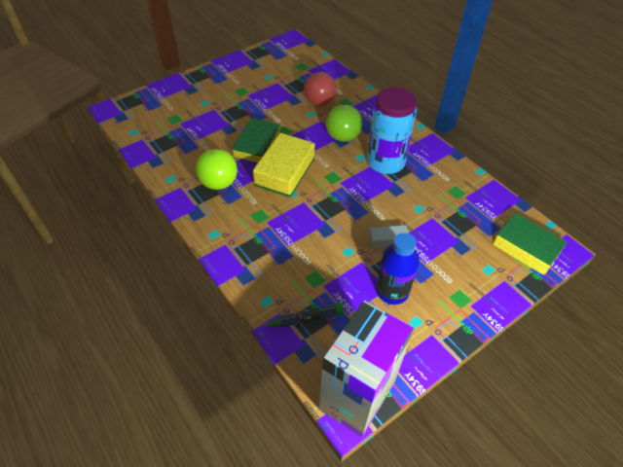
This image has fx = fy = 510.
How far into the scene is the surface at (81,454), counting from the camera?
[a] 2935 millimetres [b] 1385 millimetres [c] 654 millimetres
[b]

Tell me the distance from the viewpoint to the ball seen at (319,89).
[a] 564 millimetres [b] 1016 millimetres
[b]

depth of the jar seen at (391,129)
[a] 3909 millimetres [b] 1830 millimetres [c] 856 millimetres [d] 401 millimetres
[c]

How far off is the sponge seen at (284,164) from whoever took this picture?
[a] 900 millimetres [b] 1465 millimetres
[a]

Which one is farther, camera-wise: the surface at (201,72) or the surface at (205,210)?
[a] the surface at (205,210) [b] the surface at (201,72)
[b]

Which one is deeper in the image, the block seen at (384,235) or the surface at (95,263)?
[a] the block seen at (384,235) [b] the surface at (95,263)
[b]

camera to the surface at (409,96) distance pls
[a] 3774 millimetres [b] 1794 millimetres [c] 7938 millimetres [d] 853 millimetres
[d]

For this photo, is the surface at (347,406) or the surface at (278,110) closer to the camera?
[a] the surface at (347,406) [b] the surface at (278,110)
[a]

